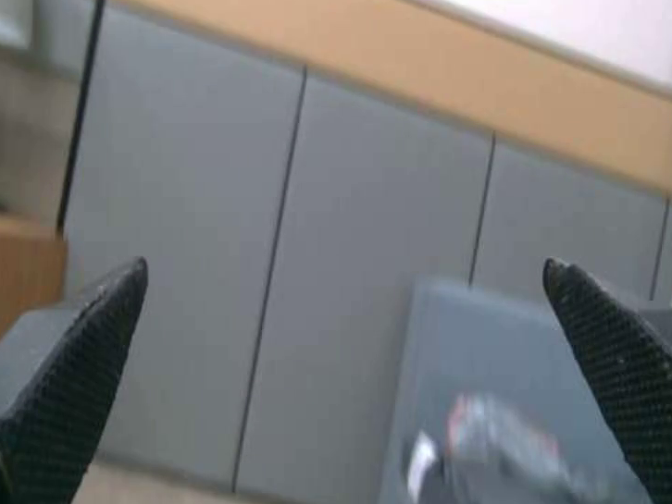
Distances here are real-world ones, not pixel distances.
[INFO] the point at (372, 223) → the point at (629, 195) length: 2.5 ft
[INFO] estimated 3D distance, the point at (157, 436) to the point at (434, 317): 2.7 ft
[INFO] the point at (629, 195) observed depth: 4.4 ft
